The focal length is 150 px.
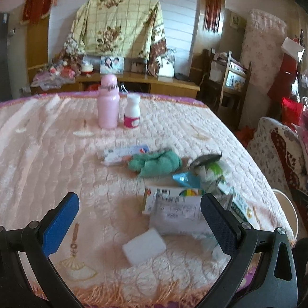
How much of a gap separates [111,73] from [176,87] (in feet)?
2.29

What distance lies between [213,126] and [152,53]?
43.24 inches

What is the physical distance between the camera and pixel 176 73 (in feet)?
5.18

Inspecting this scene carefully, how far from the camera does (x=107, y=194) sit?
26.3 centimetres

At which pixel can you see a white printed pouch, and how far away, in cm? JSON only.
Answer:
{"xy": [177, 213], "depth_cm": 19.9}

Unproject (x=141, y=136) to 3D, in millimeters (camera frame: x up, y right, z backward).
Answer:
(53, -38, -433)

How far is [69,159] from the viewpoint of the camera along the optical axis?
1.025 feet

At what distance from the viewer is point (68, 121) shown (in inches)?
17.30

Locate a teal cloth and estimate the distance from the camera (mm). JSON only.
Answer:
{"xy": [156, 163], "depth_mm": 300}

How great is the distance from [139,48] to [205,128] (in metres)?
1.22

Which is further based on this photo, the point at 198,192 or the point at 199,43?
the point at 199,43

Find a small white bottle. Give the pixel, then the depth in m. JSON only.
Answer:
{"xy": [131, 115], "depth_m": 0.418}

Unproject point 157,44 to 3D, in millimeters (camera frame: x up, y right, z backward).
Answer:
(1103, 66, -1167)

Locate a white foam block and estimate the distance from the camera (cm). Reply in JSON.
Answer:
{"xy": [144, 245], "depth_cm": 17.7}

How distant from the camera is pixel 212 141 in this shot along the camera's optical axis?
0.48 metres

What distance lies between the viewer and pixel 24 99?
56.9cm

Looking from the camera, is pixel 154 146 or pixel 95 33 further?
pixel 95 33

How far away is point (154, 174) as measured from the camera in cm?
30.2

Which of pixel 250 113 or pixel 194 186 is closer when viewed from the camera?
pixel 194 186

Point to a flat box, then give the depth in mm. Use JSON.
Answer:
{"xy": [125, 153], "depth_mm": 334}

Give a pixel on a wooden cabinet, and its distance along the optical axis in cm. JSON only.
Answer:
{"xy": [142, 80], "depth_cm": 133.1}

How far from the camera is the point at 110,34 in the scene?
1.08 meters

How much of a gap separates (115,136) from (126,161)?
0.13 metres
